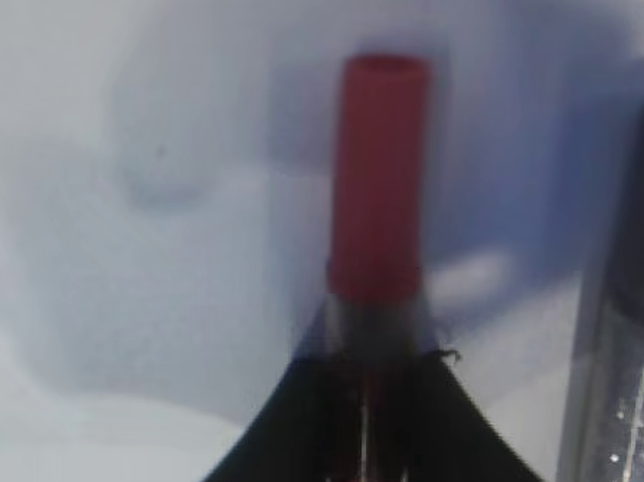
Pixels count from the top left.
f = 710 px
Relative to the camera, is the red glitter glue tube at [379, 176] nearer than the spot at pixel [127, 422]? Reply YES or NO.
YES.
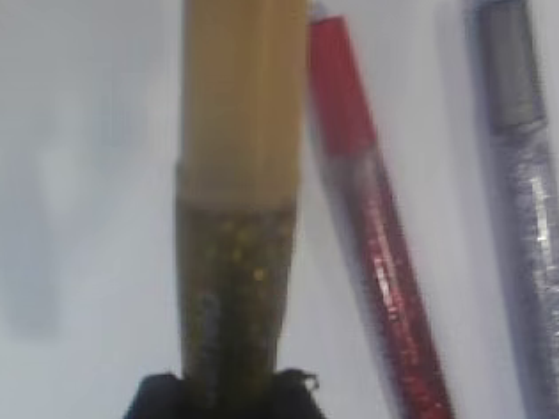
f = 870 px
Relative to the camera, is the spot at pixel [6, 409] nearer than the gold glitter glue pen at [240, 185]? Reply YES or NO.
NO.
